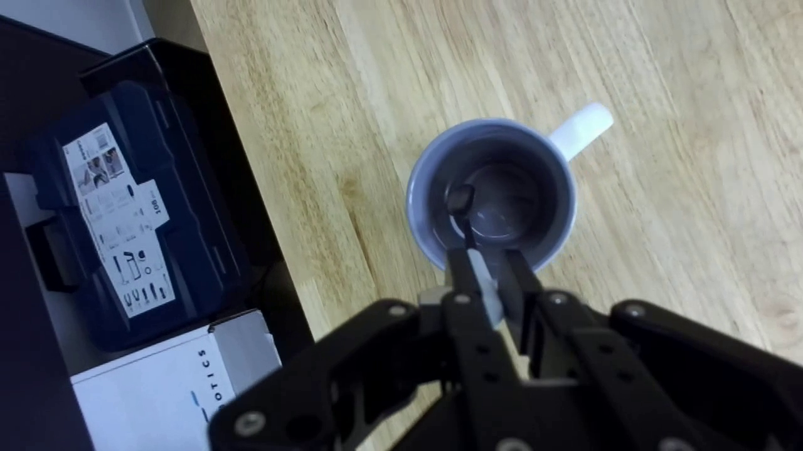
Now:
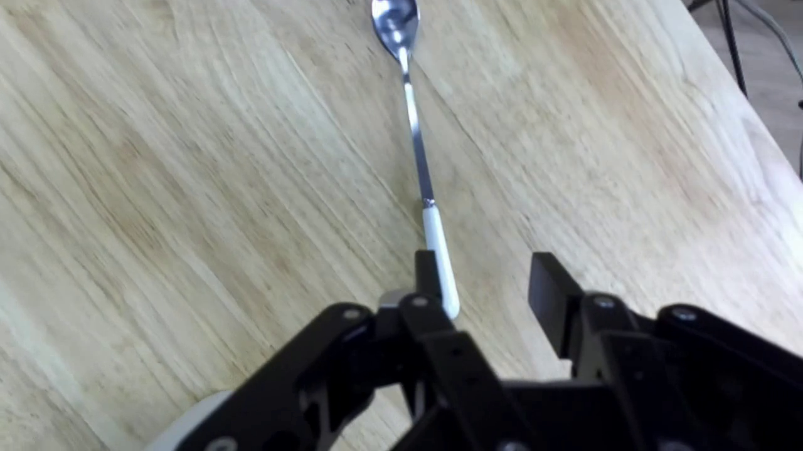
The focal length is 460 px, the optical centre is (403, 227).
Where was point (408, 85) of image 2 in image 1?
out of view
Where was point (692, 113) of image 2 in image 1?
out of view
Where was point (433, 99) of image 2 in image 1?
out of view
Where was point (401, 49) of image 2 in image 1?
out of view
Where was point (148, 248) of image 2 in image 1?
[465, 55]
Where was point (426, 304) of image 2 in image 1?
on the gripper
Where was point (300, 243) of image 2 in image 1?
[568, 73]
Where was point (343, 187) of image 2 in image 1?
[614, 38]
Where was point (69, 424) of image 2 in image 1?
[382, 159]
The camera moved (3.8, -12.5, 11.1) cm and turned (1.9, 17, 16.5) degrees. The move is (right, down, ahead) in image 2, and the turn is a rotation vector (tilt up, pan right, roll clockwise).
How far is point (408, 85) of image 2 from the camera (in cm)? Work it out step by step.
In image 1: out of view, so can't triangulate
Depth by eye ≈ 24.3 cm
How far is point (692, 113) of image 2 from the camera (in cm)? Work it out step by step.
In image 1: out of view, so can't triangulate
Depth by eye ≈ 25.6 cm
